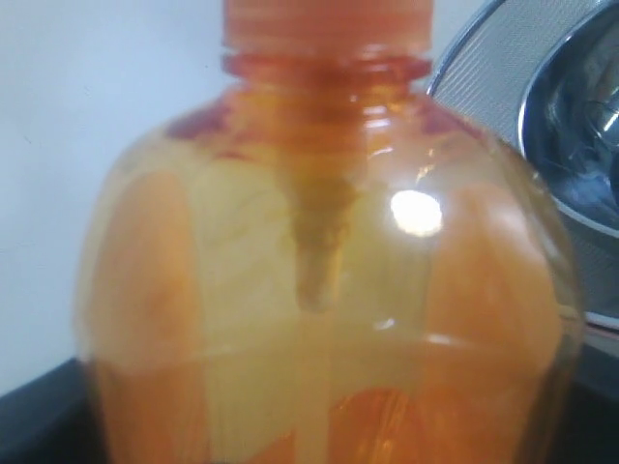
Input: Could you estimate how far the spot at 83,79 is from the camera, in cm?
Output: 35.2 cm, roughly.
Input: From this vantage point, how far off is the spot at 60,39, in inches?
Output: I'd estimate 13.5 in.
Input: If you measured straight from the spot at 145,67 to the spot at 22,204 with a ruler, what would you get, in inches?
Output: About 5.3 in, straight-line.
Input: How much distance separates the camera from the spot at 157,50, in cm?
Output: I'd say 36.9 cm.
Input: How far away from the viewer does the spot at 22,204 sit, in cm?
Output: I'd say 34.5 cm.
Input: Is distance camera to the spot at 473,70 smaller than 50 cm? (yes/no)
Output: Yes.
